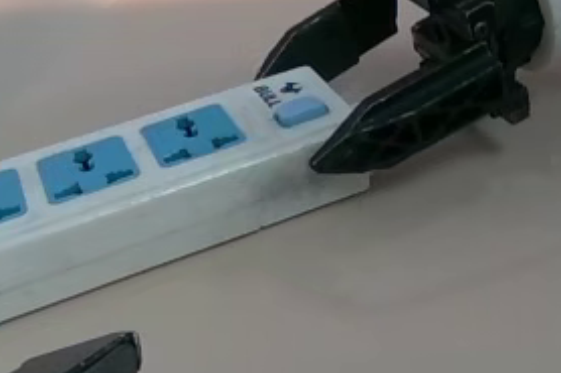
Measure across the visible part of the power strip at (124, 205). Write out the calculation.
True size ≈ 5.8 cm
Edges: (100, 131), (146, 269)
Size in pixels = √((146 − 100)² + (269 − 131)²) = 145 px
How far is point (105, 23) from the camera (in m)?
0.473
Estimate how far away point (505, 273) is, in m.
0.281
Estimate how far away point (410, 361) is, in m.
0.257
